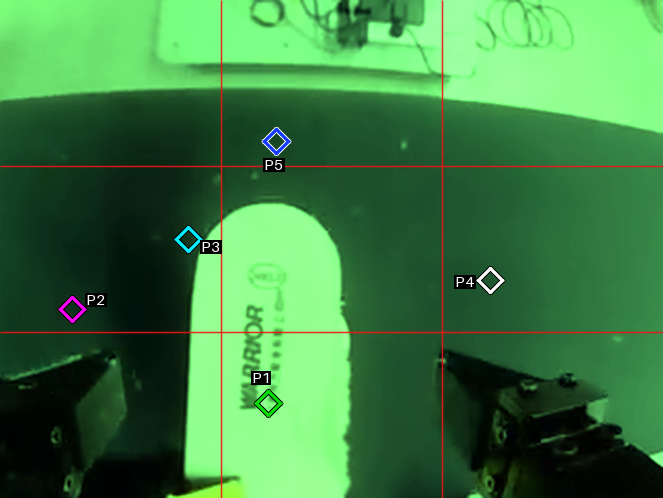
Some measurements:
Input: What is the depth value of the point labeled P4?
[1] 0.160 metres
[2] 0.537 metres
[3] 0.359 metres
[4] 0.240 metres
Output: 3
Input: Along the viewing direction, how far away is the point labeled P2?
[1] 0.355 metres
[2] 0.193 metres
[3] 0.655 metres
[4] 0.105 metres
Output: 1
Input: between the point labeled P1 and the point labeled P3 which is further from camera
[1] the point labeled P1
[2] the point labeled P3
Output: 2
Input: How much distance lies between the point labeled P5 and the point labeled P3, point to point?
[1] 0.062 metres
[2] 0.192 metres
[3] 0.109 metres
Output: 3
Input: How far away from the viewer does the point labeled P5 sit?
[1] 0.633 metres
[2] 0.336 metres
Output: 2
